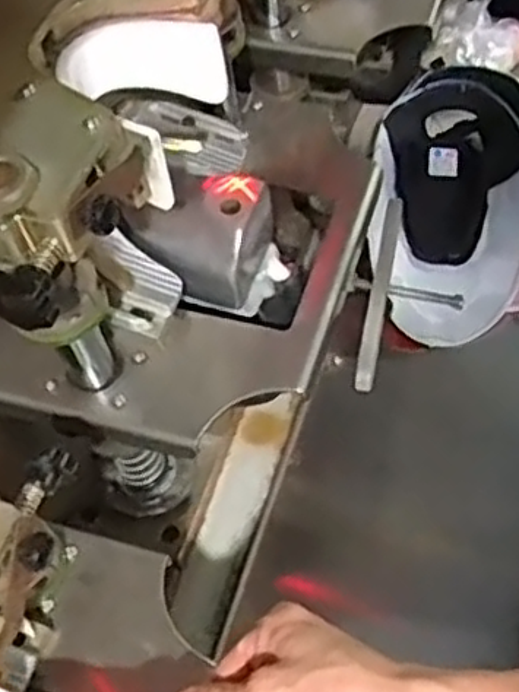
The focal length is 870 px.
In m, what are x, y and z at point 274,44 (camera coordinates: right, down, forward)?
(0.014, -0.267, 0.781)

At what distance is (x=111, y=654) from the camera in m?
0.508

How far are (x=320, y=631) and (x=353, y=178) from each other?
341 mm

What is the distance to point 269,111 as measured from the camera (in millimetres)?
717

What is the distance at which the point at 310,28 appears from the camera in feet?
2.621

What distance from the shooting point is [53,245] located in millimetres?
453

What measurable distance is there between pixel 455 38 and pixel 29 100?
613 mm

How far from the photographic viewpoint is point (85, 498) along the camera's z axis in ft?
2.434

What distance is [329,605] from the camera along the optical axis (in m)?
0.880

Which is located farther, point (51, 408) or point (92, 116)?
point (51, 408)

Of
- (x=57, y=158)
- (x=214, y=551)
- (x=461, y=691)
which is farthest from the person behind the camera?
(x=214, y=551)

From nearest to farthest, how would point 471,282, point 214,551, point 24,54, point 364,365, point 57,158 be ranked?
1. point 57,158
2. point 24,54
3. point 364,365
4. point 214,551
5. point 471,282

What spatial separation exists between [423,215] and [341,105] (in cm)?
16.9

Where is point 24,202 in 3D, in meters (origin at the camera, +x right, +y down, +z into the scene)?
(-0.113, -0.069, 0.434)

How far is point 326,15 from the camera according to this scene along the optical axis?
31.52 inches

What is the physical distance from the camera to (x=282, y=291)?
0.667 meters

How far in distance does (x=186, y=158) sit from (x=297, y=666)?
1.253 ft

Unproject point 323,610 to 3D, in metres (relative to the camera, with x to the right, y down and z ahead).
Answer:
(0.066, 0.271, 0.880)

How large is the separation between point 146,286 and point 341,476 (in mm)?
341

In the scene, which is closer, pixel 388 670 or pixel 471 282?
pixel 388 670

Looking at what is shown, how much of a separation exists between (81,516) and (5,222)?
365 millimetres

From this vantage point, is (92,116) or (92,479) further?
(92,479)

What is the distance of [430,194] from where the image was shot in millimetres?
839
